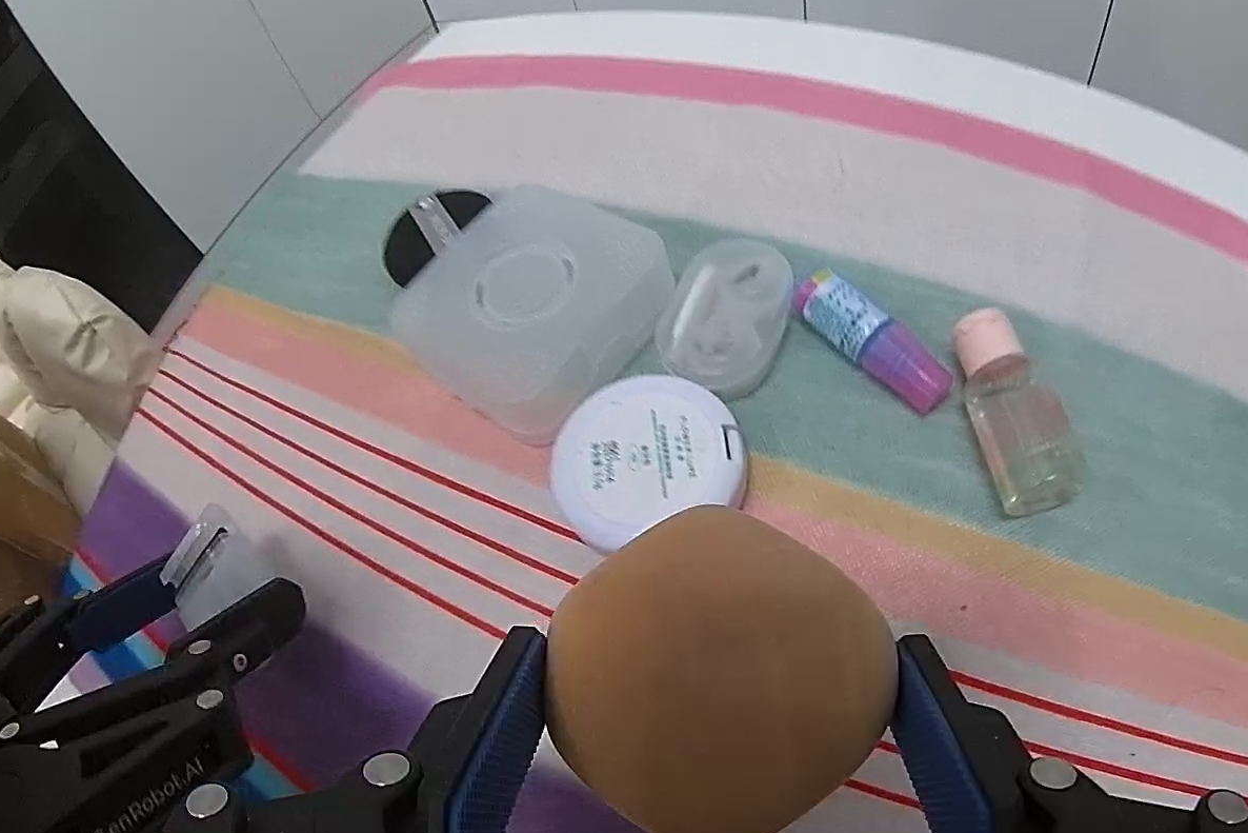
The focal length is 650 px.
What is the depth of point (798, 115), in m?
0.261
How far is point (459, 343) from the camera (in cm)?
19.8
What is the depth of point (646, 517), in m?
0.176
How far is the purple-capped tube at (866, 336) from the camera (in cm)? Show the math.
Real size ≈ 5.8 cm
Opposite edges: (801, 284), (945, 399)
Size in the image = √((945 - 801)² + (399 - 284)²) = 184 px
Depth = focal length × real size / size in the image = 650 × 5.8 / 184 = 20.5 cm
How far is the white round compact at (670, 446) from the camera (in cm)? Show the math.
Real size ≈ 5.7 cm
Opposite edges: (550, 489), (736, 424)
Size in the image = √((736 - 550)² + (489 - 424)²) = 197 px
Depth = focal length × real size / size in the image = 650 × 5.7 / 197 = 18.8 cm
